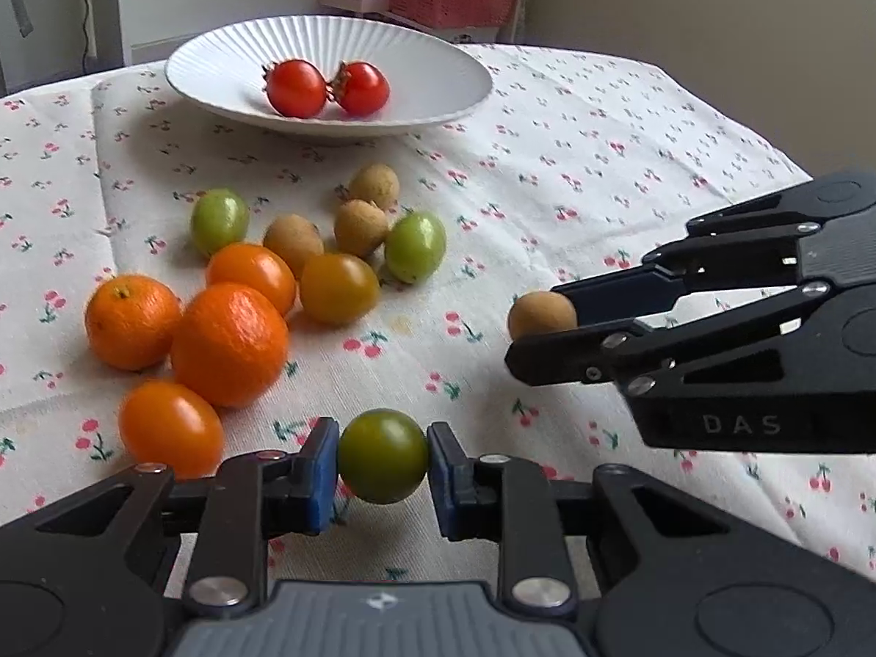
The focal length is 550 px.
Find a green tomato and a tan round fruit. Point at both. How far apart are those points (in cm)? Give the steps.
Green tomato: at (383, 452), depth ≈ 13.7 cm
Tan round fruit: at (538, 313), depth ≈ 18.8 cm
Offset in the image plane ≈ 6.5 cm
Depth offset = 18.8 − 13.7 = 5.1 cm
Distance = √(offset in the image plane² + depth offset²) = √(6.5² + 5.1²) = 8.3 cm
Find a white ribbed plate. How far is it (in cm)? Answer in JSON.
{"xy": [436, 81], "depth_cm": 35.9}
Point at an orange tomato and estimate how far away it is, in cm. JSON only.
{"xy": [167, 426], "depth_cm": 15.3}
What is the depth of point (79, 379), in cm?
18.7
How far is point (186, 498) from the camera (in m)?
0.092
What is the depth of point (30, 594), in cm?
5.2
